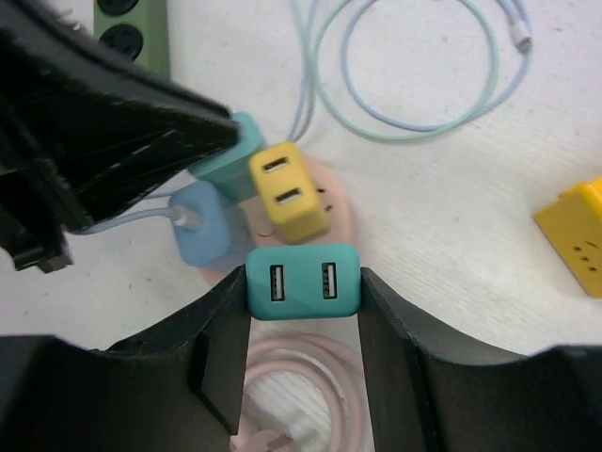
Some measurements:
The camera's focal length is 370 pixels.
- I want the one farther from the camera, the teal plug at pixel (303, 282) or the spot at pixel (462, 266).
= spot at pixel (462, 266)
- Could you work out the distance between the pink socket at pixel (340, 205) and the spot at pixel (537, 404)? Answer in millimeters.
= 211
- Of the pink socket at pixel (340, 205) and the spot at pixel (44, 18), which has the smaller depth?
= spot at pixel (44, 18)
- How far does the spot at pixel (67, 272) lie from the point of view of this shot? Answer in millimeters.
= 272
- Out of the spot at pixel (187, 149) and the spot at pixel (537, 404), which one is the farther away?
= spot at pixel (187, 149)
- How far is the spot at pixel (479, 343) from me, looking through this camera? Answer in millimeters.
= 75
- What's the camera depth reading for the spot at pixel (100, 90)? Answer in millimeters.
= 116
